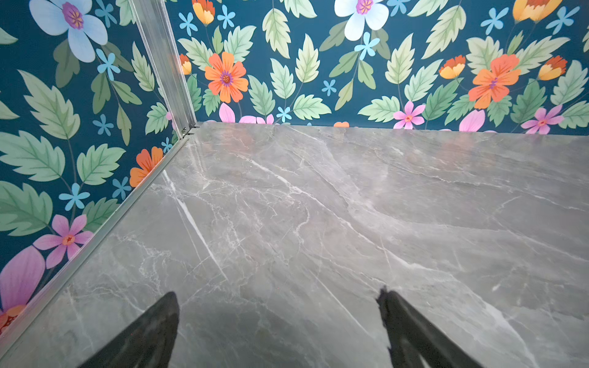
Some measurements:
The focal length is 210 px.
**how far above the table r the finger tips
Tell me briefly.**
The tips are 0.086 m up.

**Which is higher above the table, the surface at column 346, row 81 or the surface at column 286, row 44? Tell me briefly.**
It's the surface at column 286, row 44.

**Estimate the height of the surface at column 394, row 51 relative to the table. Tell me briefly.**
It's 0.114 m up.

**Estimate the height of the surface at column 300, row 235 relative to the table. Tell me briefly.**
Its height is 0.000 m.

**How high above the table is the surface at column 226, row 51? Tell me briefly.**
Its height is 0.114 m.

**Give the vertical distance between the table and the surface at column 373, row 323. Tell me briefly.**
It's 0.000 m up.

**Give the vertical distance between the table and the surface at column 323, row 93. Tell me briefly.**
It's 0.047 m up.

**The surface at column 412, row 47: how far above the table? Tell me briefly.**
It's 0.120 m up.

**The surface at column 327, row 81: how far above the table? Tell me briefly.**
Its height is 0.068 m.

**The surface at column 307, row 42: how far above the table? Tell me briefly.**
Its height is 0.127 m.

